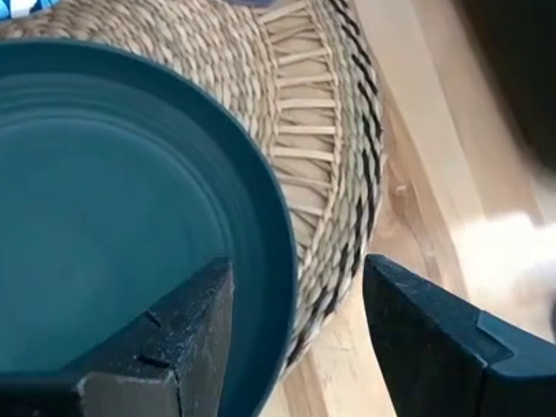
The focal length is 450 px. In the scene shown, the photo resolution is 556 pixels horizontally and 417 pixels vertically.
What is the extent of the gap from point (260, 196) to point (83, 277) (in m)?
0.086

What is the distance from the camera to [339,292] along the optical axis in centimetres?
23.3

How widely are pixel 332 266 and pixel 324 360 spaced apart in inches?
1.87

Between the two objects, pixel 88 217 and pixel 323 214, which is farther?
pixel 323 214

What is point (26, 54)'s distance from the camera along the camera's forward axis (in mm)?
188

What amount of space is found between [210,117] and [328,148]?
0.078 metres

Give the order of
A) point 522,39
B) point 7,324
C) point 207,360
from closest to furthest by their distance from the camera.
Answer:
1. point 207,360
2. point 7,324
3. point 522,39

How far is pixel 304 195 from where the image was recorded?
24.5 cm

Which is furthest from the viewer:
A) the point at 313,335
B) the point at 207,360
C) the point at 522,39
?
the point at 522,39

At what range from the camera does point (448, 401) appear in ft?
0.240

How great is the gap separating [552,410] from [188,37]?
244mm

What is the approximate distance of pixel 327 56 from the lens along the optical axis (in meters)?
0.271

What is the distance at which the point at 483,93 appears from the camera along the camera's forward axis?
0.305m

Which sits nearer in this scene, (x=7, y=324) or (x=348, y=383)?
(x=7, y=324)

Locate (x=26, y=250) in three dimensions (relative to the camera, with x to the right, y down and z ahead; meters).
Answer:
(-0.108, 0.018, 0.187)

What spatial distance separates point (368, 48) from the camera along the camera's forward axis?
0.940 feet

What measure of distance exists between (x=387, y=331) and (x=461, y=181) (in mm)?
210

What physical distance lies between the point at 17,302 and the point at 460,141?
263 millimetres

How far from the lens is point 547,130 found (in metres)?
0.273

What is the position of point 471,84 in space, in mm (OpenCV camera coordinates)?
(131, -84, 304)

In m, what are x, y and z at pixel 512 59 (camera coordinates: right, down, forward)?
(0.147, -0.094, 0.282)

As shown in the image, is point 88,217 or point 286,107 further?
point 286,107

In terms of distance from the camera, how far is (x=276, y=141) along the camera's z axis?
0.813ft
